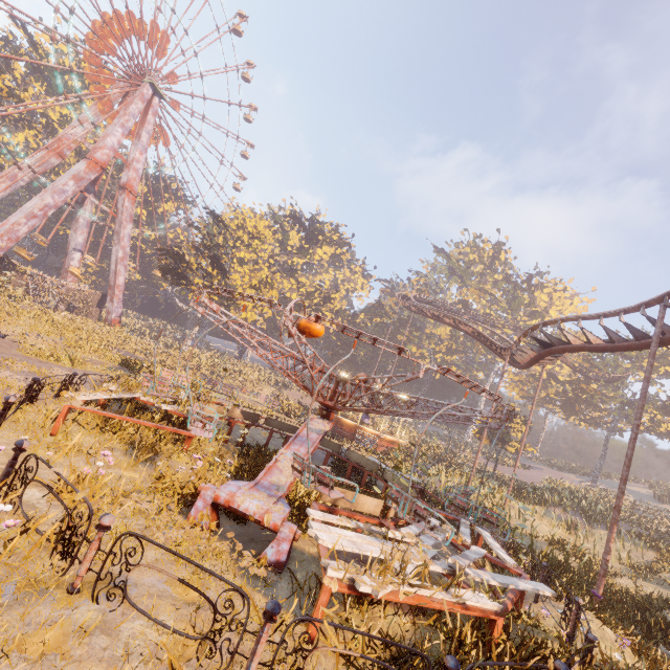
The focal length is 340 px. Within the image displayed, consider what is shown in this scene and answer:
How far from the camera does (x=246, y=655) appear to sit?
3.54 metres

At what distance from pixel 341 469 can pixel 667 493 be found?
52236 mm

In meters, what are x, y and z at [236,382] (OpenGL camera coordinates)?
(-11.83, -5.70, -40.06)

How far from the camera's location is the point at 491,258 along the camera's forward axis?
2689 inches

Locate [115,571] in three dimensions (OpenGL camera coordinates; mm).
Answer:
(-2588, -2786, -3953)

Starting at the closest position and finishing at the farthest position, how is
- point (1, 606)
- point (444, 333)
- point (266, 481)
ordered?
point (1, 606) → point (266, 481) → point (444, 333)

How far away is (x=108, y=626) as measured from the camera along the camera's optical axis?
127 inches

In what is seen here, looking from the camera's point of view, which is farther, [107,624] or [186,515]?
[186,515]

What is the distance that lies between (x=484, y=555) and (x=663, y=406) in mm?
45644

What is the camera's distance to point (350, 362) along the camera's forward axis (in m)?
71.5

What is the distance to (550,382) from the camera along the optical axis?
5159 cm

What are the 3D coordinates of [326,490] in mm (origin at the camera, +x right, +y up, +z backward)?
(-148, -2587, -5574)

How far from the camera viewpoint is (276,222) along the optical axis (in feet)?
179

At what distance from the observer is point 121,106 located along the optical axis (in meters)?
36.1

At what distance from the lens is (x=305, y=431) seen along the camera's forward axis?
9.02m

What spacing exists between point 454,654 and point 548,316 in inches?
2597

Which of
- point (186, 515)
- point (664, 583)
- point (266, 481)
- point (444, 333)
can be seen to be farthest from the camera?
point (444, 333)

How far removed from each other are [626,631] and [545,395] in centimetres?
5117

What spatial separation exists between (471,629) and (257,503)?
3.76 metres

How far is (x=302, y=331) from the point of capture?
6.84 m

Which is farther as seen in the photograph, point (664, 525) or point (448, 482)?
point (664, 525)

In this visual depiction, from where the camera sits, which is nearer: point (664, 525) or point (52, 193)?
point (664, 525)

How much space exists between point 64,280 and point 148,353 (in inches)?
640
